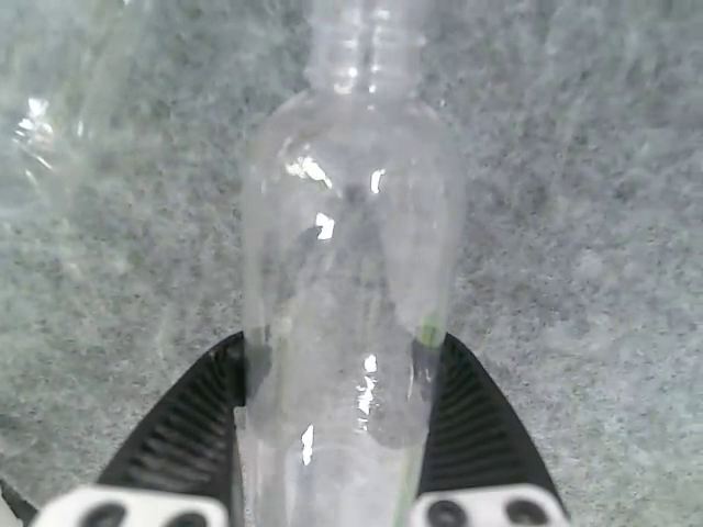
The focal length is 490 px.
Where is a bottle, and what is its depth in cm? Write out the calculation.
Location: (355, 183)
Edges: (245, 263), (453, 264)
Span in pixels = sqrt((453 - 245)^2 + (264 - 263)^2) = 208 px
Physical span ≈ 5.5 cm
Depth = focal length * physical span / span in pixels = 490 * 5.5 / 208 = 13.0 cm
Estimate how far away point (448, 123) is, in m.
0.123
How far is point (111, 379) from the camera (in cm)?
14.3
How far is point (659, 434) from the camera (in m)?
0.164
